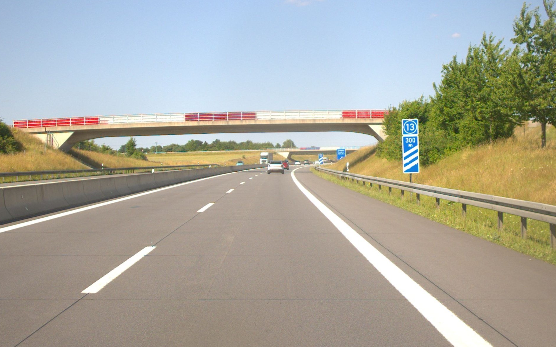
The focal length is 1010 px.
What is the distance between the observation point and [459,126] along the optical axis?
67.6 m

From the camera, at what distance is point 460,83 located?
61038 mm

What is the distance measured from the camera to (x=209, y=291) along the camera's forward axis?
38.0 ft

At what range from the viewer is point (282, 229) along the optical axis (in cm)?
2159

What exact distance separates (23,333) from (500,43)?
5548 centimetres

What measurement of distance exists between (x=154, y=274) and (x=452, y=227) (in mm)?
10591

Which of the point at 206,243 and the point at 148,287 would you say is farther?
the point at 206,243

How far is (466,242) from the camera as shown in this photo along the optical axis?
1835cm

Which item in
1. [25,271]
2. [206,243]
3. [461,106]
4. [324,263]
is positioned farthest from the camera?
[461,106]

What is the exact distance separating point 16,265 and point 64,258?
3.42ft

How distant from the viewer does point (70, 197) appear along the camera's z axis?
31.8m

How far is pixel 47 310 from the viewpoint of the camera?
32.7 feet

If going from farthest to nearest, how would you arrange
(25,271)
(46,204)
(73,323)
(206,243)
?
(46,204) → (206,243) → (25,271) → (73,323)

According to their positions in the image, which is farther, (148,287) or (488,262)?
(488,262)

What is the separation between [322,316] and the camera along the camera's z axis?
9749 millimetres

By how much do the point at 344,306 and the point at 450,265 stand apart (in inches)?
178

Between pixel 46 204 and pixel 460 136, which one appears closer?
pixel 46 204

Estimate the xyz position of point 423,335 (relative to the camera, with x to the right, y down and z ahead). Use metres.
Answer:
(1.27, 1.40, 8.80)

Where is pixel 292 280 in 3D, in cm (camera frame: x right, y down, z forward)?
(18, 132, 1249)

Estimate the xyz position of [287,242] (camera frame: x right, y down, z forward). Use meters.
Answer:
(0.17, 1.24, 18.29)

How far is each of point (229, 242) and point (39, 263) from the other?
457 cm

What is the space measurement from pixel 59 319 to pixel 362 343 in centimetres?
296

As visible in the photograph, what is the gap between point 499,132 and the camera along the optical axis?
6138cm
